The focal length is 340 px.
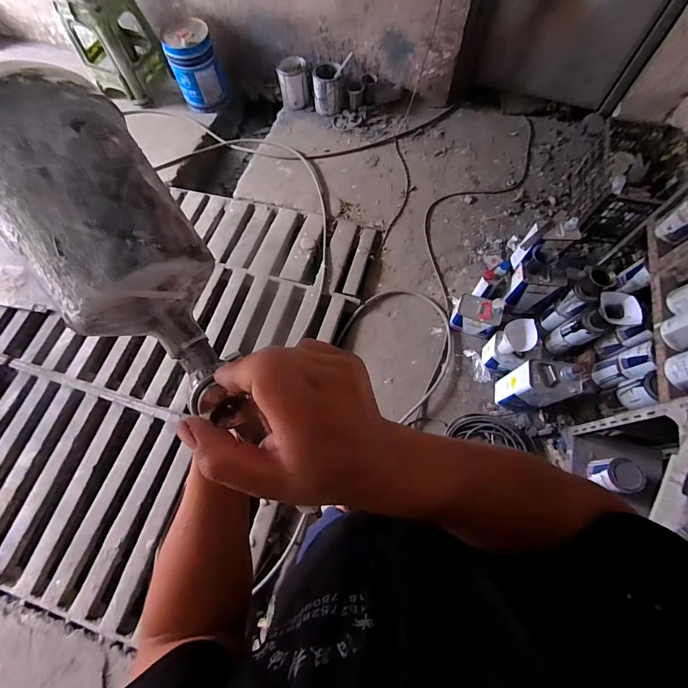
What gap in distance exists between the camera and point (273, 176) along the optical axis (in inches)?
77.92

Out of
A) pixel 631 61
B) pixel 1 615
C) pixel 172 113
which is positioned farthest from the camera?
pixel 172 113

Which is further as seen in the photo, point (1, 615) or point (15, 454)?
point (15, 454)

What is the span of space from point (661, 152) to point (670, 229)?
3.363 ft

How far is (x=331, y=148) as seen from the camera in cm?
205.5

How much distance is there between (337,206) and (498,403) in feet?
4.220

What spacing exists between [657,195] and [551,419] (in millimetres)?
1288

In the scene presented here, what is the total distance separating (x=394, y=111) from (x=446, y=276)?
1.202 metres

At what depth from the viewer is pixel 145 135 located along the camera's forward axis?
2.116 meters

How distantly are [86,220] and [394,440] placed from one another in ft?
0.705

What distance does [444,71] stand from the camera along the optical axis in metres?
1.981

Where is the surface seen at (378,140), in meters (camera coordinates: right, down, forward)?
(0.210, -1.229, 2.067)

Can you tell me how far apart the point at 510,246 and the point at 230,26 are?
2156 millimetres

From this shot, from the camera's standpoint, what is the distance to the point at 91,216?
16.6 cm

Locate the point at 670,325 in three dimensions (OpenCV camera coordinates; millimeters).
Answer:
(977, -55, 1025)

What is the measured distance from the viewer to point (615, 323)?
1.229 m

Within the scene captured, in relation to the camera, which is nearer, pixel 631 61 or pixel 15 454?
pixel 15 454

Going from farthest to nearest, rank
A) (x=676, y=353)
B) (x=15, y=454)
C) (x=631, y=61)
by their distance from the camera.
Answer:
1. (x=631, y=61)
2. (x=15, y=454)
3. (x=676, y=353)

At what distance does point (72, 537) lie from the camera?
1.320m

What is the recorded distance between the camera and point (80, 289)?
16.7 centimetres

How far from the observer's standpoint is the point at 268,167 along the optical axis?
6.572ft

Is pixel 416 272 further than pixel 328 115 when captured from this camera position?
No

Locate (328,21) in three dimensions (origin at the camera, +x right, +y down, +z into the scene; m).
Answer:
(-0.088, -1.798, 1.914)
